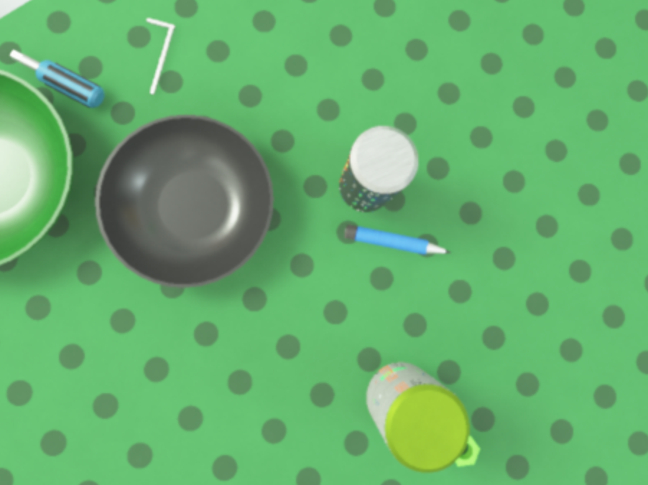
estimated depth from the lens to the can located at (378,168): 43 centimeters
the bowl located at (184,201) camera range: 55 centimeters
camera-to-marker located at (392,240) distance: 55 centimeters
